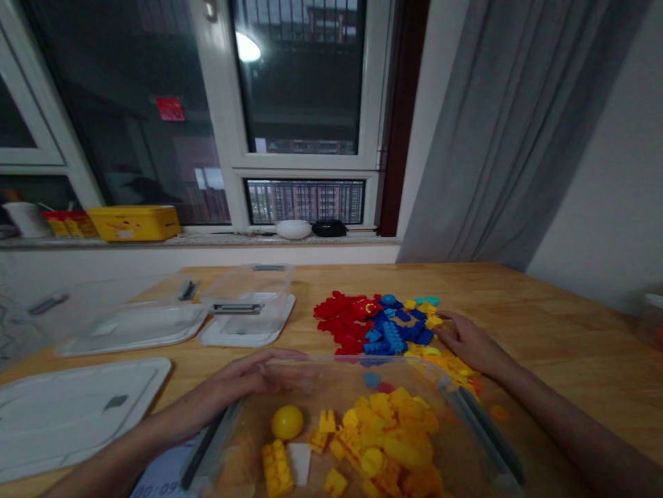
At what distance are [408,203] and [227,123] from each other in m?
0.745

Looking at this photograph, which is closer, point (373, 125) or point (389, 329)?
point (389, 329)

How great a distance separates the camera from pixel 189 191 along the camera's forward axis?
3.085 metres

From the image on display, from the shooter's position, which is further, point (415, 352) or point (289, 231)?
point (289, 231)

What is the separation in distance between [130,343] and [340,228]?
0.712 metres

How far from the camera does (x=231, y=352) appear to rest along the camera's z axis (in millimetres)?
418

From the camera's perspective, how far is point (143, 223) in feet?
2.517

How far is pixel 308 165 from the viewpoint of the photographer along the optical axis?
875 millimetres

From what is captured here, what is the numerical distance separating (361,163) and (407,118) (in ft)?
0.774

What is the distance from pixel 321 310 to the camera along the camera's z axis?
54.6 centimetres

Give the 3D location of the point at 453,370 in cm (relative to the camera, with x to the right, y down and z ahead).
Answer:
(20.3, 26.9, 36.3)

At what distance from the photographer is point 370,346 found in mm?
421

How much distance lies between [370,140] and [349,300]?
2.562ft

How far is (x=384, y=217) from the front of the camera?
2.806 feet

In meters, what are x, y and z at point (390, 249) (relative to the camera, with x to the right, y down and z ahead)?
(0.247, 0.000, 0.920)

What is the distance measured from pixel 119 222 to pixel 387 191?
3.055 ft

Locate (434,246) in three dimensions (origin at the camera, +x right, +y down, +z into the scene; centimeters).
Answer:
(42.3, -1.4, 90.0)

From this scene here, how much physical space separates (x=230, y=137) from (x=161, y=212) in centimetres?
43.4

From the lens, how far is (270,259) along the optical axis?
2.863 feet

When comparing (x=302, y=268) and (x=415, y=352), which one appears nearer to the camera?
(x=415, y=352)

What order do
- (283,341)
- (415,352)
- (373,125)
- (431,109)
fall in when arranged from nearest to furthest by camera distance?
1. (415,352)
2. (283,341)
3. (431,109)
4. (373,125)

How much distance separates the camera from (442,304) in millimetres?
619

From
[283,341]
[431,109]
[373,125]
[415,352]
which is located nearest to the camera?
[415,352]
